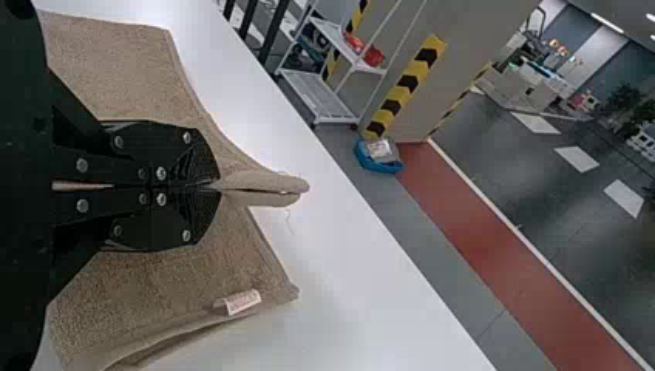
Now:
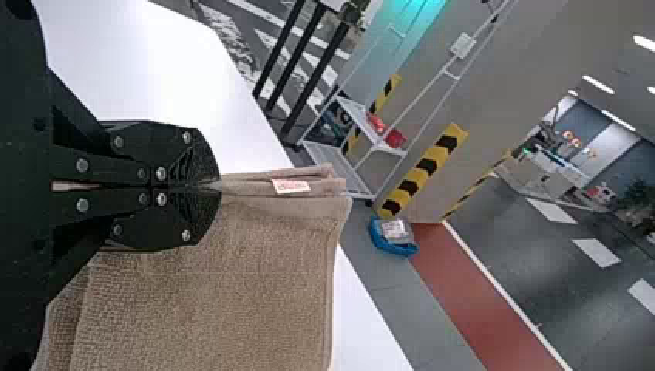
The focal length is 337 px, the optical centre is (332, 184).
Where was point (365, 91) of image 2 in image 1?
[340, 10]
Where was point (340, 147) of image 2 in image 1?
[320, 73]
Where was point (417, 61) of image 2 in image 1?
out of view
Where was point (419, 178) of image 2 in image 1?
[401, 96]
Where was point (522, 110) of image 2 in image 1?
[502, 14]
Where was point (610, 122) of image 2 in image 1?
[599, 26]
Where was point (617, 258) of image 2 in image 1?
[595, 163]
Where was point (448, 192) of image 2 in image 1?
[431, 109]
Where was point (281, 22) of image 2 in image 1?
out of view
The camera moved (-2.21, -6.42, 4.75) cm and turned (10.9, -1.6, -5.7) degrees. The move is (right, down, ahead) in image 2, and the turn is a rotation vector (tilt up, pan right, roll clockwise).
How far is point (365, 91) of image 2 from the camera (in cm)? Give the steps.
Same point in image 1: (340, 10)
Lens distortion: small
Corrected for the turn = (340, 10) rotated by (-10.9, 1.6, 5.7) degrees = (361, 86)
Parallax in y = 86 − 91 = -5 px, too small to triangulate
Estimated depth ≈ 260.0 cm
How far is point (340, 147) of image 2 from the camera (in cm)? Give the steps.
Same point in image 1: (320, 73)
Lens distortion: small
Corrected for the turn = (320, 73) rotated by (-10.9, 1.6, 5.7) degrees = (337, 140)
Parallax in y = 140 − 147 = -7 px, too small to triangulate
Estimated depth ≈ 270.1 cm
